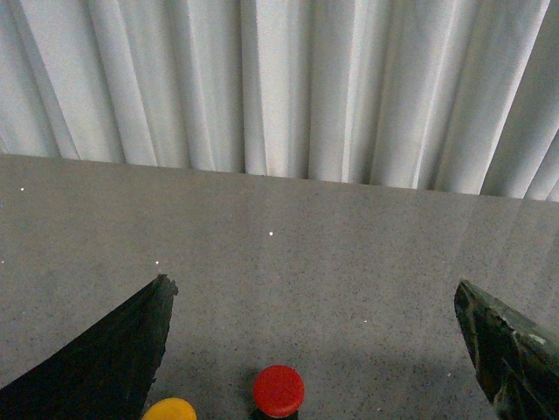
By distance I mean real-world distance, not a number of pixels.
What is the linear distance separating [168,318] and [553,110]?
27.05 inches

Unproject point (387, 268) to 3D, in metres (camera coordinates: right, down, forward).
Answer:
(0.148, 0.073, 0.478)

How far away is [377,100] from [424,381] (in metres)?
0.481

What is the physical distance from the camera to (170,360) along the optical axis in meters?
0.350

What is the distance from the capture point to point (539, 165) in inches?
24.59

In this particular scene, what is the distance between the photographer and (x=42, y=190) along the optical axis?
2.171 feet

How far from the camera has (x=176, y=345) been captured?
36.6 centimetres

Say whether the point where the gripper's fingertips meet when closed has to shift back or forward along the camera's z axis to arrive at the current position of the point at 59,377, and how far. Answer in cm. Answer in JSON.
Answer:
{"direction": "back", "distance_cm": 3.9}

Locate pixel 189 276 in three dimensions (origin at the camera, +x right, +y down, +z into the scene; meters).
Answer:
(-0.118, 0.081, 0.460)

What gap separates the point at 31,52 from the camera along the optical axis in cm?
60.8

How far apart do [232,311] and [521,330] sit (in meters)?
0.361

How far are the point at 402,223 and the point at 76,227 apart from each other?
1.745 feet

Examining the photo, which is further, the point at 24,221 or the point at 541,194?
the point at 541,194

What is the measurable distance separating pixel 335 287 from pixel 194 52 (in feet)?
1.463

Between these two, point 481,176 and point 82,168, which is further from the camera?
point 82,168

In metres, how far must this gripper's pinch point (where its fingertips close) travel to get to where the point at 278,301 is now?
0.332

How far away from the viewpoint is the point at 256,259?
0.494 m

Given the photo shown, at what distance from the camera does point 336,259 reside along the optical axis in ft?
1.624

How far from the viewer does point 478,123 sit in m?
0.593

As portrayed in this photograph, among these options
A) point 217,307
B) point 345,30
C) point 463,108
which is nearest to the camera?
point 217,307

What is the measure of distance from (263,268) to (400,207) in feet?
0.979

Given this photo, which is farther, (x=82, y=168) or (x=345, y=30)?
(x=82, y=168)

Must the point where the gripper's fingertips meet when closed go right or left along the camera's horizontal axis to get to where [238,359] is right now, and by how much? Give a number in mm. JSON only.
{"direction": "left", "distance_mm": 51}

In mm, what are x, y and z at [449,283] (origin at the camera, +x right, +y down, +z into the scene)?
(221, 89, 450)

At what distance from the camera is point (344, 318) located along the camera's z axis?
0.398 metres

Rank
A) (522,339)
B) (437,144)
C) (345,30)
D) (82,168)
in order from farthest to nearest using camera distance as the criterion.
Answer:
(82,168), (437,144), (345,30), (522,339)

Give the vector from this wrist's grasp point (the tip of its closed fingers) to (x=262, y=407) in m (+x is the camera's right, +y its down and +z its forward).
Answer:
(-0.021, 0.115, 0.145)
